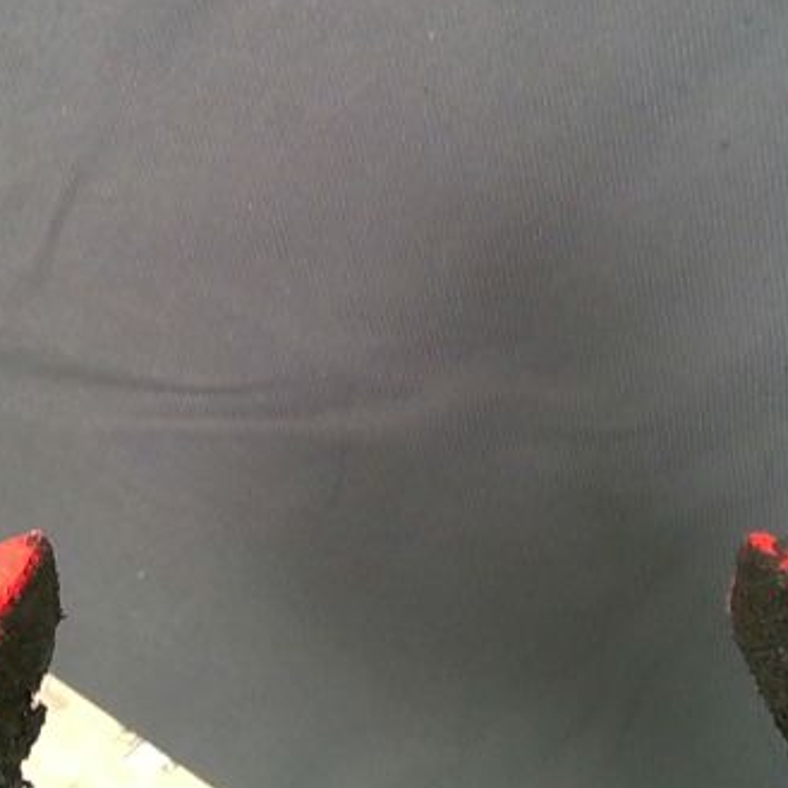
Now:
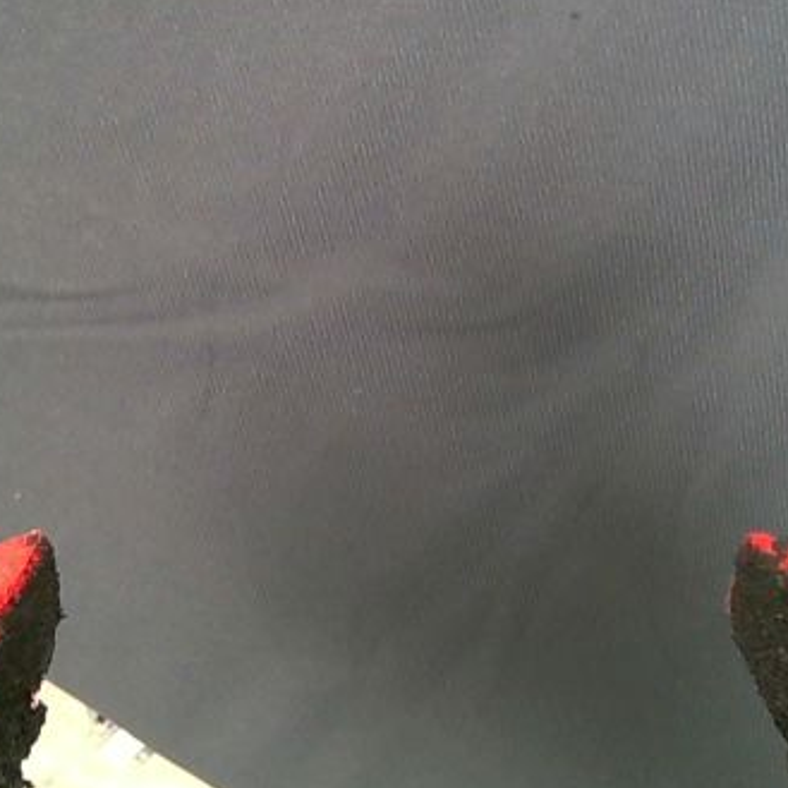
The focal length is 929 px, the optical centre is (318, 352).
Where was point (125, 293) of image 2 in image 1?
[262, 390]
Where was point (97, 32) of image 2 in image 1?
[251, 143]
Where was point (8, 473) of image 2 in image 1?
[133, 553]
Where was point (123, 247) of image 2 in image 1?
[262, 347]
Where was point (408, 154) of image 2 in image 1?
[550, 269]
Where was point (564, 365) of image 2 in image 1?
[689, 473]
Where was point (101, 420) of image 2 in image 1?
[229, 508]
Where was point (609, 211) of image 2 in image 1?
[745, 330]
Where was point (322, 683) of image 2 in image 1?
[428, 765]
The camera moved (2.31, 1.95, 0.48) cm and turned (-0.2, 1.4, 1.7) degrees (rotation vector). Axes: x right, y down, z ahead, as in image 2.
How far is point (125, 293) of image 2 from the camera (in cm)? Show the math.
Match in image 1: (262, 390)
Lens distortion: small
Without the rotation = (262, 390) rotated by (0.2, -1.4, -1.7) degrees = (240, 389)
Parallax in x = 240 - 125 = 115 px
Pixels from centre = 240 - 318 = -78 px
Depth = (focal length * move right - pixels from centre * move ahead) / parallax = (929 * 2.31 - (-78) * 0.48) / 115 = (2145.99 - (-37.44)) / 115 = 2183.43 / 115 = 19.0 cm
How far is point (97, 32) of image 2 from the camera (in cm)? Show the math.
Match in image 1: (251, 143)
Lens distortion: small
Without the rotation = (251, 143) rotated by (0.2, -1.4, -1.7) degrees = (222, 142)
Parallax in x = 222 - 97 = 125 px
Pixels from centre = 222 - 318 = -96 px
Depth = (focal length * move right - pixels from centre * move ahead) / parallax = (929 * 2.31 - (-96) * 0.48) / 125 = (2145.99 - (-46.08)) / 125 = 2192.07 / 125 = 17.5 cm
